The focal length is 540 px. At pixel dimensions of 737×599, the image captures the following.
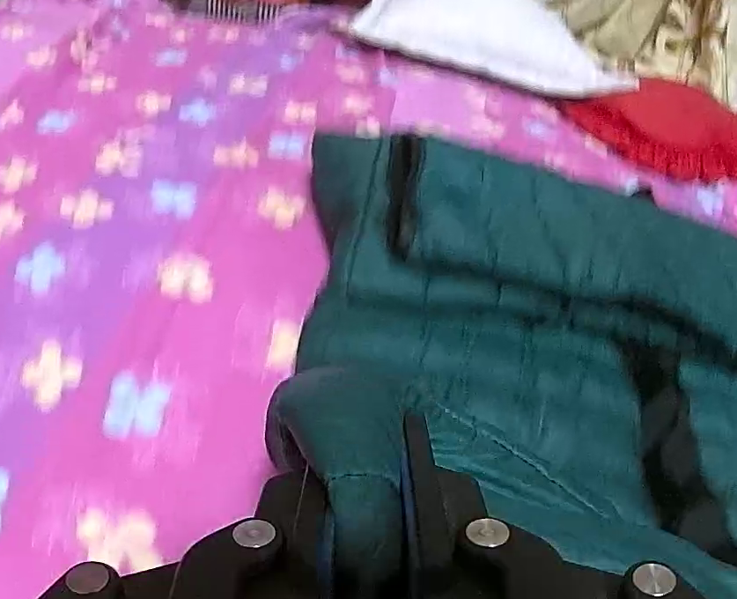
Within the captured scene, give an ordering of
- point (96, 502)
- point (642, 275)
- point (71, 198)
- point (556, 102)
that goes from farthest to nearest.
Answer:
point (556, 102), point (71, 198), point (642, 275), point (96, 502)

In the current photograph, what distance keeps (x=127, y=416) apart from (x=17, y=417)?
0.066 meters

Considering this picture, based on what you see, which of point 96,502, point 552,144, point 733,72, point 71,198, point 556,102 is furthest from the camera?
point 733,72

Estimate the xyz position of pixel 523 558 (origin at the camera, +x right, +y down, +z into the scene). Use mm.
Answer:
(22, 38, 70)

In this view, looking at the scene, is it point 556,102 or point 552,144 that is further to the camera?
point 556,102

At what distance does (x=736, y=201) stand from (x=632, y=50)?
1.537ft

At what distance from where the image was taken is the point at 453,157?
14.09 inches

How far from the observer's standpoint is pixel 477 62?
27.37 inches

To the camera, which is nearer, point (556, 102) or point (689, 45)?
point (556, 102)

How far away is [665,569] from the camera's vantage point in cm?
6.5

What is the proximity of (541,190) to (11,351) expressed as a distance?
0.381 m

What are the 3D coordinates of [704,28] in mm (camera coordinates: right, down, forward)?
(656, -525, 810)

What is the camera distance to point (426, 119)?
58.6 centimetres

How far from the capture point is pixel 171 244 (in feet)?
1.201

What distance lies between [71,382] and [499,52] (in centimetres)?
68.5

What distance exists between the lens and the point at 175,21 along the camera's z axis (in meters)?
0.684

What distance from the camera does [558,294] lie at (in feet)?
1.053

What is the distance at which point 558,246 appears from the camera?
0.341 metres

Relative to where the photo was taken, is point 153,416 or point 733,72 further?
point 733,72

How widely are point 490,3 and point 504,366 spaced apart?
67.4 centimetres

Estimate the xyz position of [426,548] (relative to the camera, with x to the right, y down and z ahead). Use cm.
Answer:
(0.9, 3.8, 7.7)

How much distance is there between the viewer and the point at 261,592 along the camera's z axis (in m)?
0.069

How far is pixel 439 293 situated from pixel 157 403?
0.176 m
